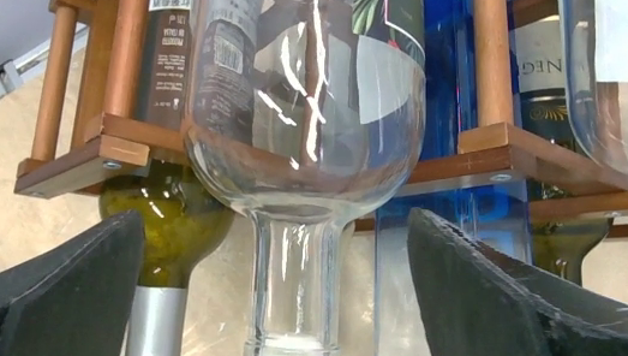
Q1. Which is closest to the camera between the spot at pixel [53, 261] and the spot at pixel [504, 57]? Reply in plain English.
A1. It's the spot at pixel [53, 261].

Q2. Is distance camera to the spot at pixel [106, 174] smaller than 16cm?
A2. No

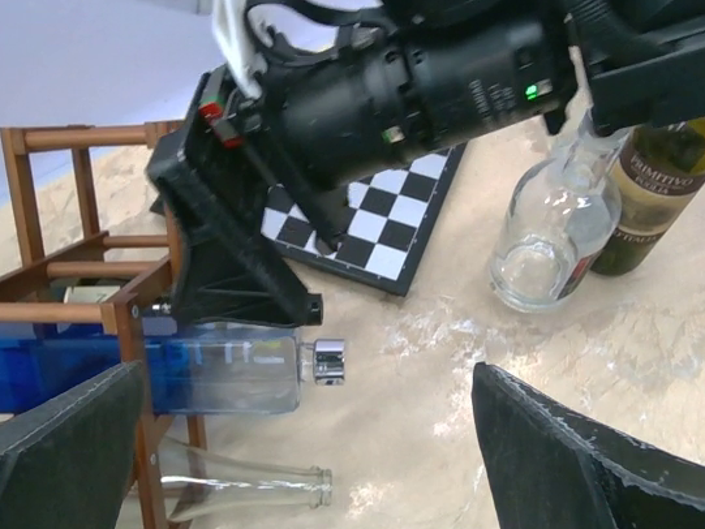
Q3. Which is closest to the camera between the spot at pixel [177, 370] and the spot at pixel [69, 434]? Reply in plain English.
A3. It's the spot at pixel [69, 434].

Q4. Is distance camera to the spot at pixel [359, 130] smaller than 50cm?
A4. Yes

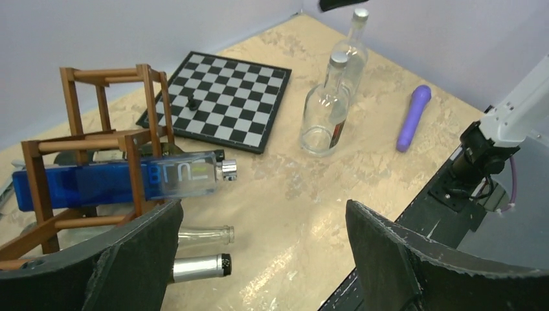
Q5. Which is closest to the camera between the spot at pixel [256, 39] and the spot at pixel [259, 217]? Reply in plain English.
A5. It's the spot at pixel [259, 217].

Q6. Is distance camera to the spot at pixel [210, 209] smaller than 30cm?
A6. No

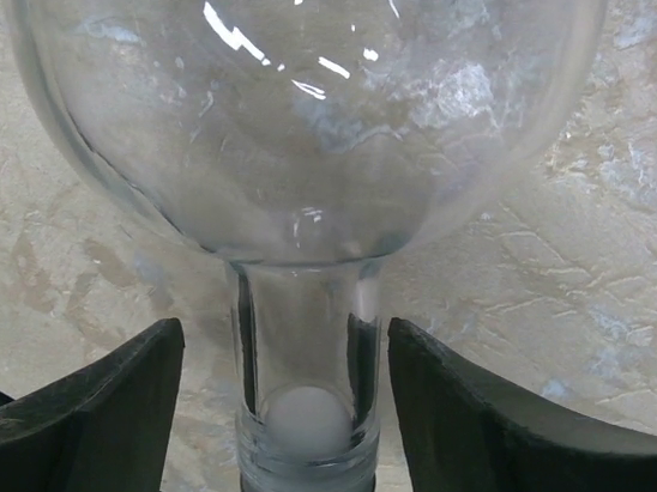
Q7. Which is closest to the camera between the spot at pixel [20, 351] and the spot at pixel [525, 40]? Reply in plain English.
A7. It's the spot at pixel [525, 40].

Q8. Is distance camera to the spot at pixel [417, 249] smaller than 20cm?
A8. Yes

